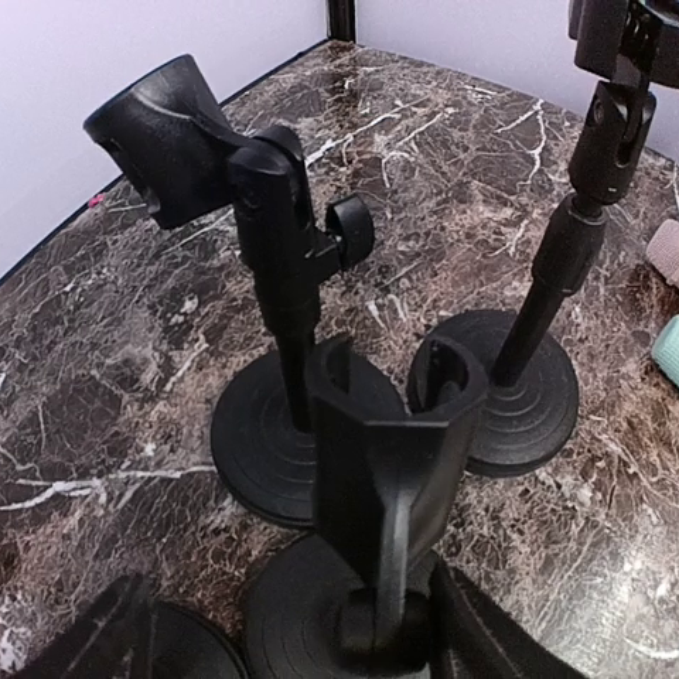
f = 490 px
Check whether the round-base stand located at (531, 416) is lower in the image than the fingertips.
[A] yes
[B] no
[B]

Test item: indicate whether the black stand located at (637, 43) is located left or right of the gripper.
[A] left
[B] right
[B]

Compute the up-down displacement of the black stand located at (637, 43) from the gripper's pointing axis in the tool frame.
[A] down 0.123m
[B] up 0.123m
[B]

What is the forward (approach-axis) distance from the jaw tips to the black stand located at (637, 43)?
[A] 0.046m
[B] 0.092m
[A]

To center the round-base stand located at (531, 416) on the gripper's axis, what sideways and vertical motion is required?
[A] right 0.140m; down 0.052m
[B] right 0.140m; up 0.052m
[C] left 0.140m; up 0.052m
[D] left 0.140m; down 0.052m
[A]

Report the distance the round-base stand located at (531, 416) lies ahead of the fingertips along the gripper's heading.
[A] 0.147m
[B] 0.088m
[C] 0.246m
[A]

